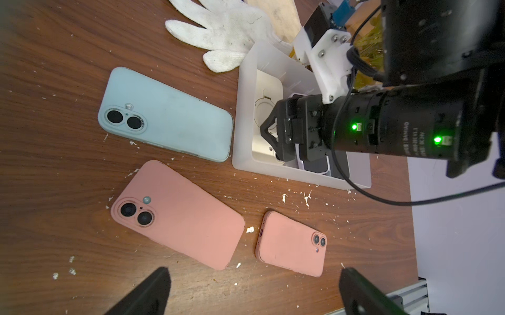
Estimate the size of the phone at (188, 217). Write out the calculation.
True size ≈ 15.4 cm
Edges: (126, 186), (238, 242)
Size in the image = √((238 − 126)² + (242 − 186)²) = 125 px
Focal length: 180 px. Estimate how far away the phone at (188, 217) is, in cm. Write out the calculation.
Depth = focal length × true size ÷ size in the image = 180 × 15.4 ÷ 125 = 22.2 cm
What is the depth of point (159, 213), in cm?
20.8
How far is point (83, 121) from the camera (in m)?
0.19
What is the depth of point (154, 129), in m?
0.21
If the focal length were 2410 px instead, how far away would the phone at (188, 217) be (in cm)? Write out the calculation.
Depth = focal length × true size ÷ size in the image = 2410 × 15.4 ÷ 125 = 296.9 cm
